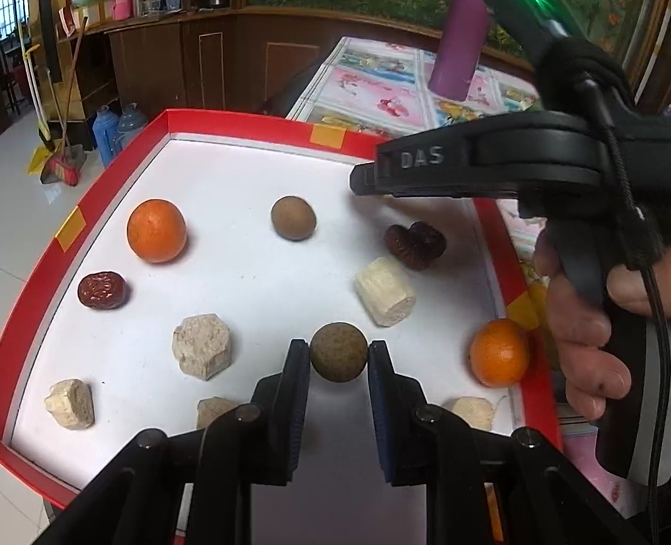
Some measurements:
pixel of the red-rimmed tray ... (244,124)
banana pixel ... no banana visible
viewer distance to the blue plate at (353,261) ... not in frame
brown round fruit pixel ... (339,352)
direct distance the point at (177,399)–the point at (543,370) ... 17 cm
